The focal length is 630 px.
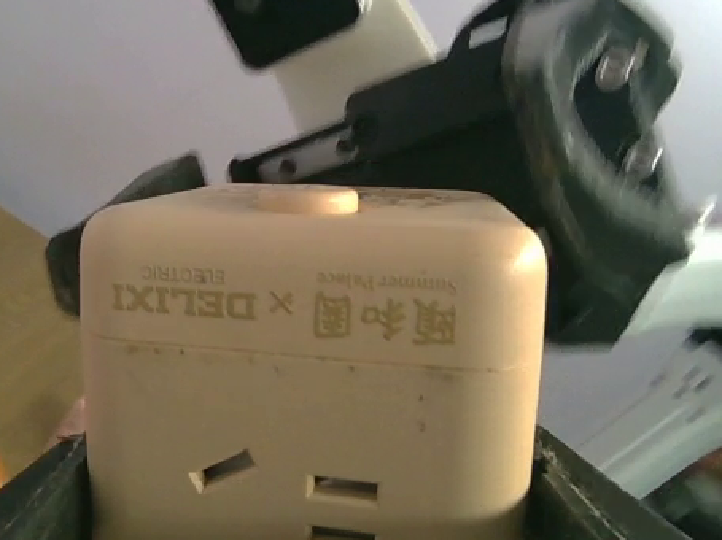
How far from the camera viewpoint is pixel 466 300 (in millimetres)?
68

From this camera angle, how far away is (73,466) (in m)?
0.08

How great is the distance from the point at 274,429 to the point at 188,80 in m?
0.68

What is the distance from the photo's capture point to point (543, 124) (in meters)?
0.14

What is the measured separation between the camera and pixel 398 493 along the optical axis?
0.07 m

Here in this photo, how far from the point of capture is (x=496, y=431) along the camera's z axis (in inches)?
2.85

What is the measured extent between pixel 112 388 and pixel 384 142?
0.366ft

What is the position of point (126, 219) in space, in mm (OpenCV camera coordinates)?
(-27, -6, 69)

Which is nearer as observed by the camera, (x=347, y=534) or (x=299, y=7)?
(x=347, y=534)

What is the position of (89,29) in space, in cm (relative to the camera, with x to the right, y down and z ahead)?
(-30.4, -27.1, 66.4)

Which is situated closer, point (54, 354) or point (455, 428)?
point (455, 428)

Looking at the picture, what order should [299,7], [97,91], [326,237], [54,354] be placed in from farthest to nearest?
[97,91] → [54,354] → [299,7] → [326,237]

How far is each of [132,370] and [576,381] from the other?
77.4 cm

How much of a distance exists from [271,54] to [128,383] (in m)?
0.14

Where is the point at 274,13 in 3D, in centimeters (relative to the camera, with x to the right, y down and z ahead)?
(-2.5, -7.4, 17.6)

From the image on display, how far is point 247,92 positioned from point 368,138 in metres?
0.55

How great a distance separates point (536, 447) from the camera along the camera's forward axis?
0.294 ft

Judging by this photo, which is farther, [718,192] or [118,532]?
[718,192]

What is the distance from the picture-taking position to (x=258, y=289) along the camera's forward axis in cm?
6.9

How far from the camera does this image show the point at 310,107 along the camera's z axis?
0.20 meters

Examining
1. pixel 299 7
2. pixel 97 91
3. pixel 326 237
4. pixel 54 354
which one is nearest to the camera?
pixel 326 237

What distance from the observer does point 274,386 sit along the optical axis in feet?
0.24
